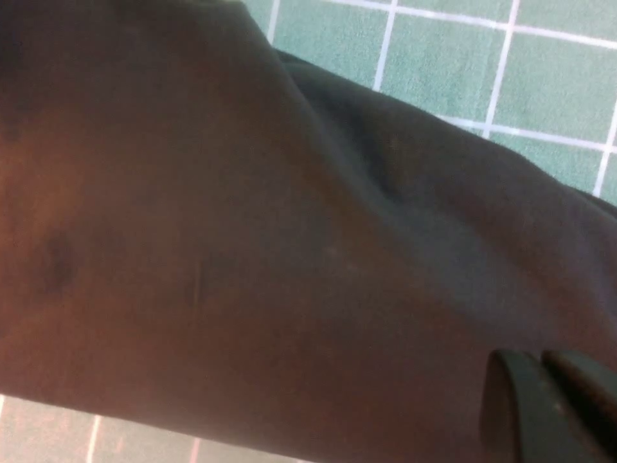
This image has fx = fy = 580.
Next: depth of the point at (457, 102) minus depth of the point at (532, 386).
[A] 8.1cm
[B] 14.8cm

B

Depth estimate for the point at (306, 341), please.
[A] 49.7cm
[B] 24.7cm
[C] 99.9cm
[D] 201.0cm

B

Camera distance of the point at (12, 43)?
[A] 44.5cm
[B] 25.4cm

B

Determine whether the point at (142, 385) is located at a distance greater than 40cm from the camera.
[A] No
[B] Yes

A

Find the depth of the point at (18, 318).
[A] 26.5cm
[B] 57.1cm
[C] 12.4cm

A

